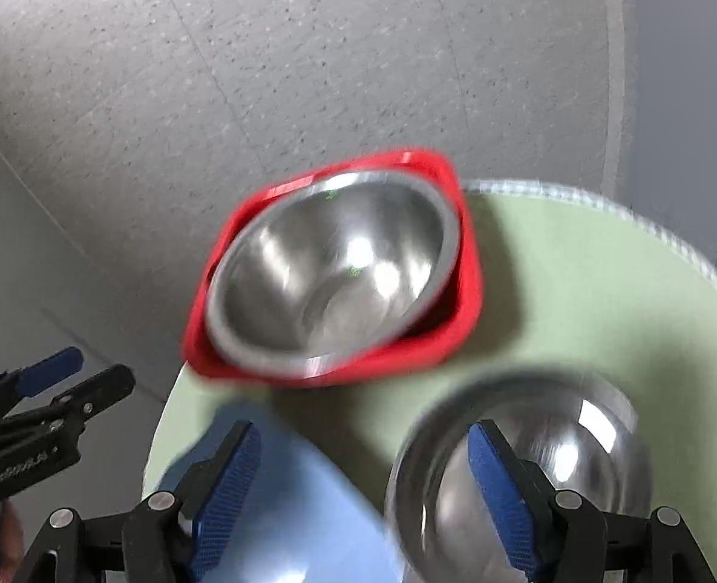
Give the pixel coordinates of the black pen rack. I don't see the black pen rack anywhere in the frame.
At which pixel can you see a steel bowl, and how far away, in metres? (333, 278), 0.354 metres
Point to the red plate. (466, 306)
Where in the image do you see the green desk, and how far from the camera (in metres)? (641, 317), 0.240 metres
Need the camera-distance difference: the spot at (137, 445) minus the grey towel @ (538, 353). I can't answer that: there isn't a grey towel in the photo.
